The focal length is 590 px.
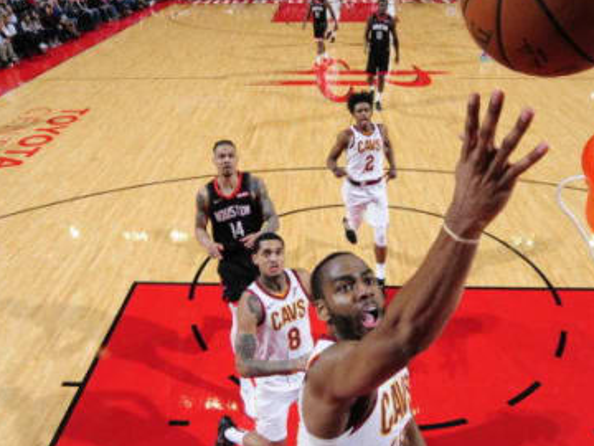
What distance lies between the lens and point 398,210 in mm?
6694

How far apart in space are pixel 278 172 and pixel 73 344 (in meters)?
3.81

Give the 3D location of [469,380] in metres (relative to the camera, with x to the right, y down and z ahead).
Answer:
(1.22, 1.12, 4.14)

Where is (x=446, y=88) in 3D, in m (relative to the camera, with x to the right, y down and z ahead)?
(2.91, -2.60, 11.57)

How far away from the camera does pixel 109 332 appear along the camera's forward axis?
15.5ft

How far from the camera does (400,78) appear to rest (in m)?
12.4

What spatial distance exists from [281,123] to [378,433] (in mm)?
8099

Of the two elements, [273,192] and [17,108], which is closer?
[273,192]

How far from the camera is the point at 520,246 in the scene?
5913 mm

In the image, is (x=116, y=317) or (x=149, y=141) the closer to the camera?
(x=116, y=317)

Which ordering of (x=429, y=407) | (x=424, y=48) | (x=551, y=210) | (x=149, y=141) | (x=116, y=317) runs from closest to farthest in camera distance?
(x=429, y=407)
(x=116, y=317)
(x=551, y=210)
(x=149, y=141)
(x=424, y=48)

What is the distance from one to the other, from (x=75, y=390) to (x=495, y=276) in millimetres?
3690

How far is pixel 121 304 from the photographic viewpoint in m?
5.09

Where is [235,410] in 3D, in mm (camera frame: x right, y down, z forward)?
(-416, 1263, 3921)

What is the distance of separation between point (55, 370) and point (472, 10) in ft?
12.4

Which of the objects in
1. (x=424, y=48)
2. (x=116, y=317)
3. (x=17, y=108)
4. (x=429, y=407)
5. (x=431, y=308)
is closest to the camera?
(x=431, y=308)

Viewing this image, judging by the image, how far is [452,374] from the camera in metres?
4.21

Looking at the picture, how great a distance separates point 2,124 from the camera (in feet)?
32.7

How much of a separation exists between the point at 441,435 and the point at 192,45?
1434cm

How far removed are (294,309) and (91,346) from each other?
2055 millimetres

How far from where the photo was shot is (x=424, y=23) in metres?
18.7

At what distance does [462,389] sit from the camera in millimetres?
4067

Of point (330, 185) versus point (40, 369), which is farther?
point (330, 185)
